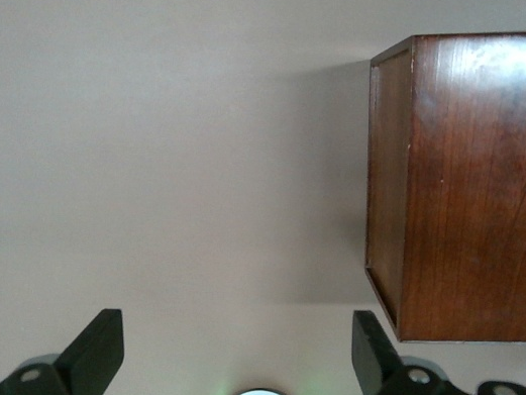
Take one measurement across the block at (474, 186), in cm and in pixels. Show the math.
Actual span: about 33.7 cm
Opposite edges: (474, 34), (474, 339)
Span in the image = 339 - 34 = 305 px
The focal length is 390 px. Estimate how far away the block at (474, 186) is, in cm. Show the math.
Distance = focal length * actual span / span in the image = 390 * 33.7 / 305 = 43.1 cm
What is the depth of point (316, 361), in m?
0.705
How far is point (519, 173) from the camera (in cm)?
41.2
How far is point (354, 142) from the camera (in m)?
0.628
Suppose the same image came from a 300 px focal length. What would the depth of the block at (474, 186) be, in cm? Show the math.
Distance = focal length * actual span / span in the image = 300 * 33.7 / 305 = 33.1 cm
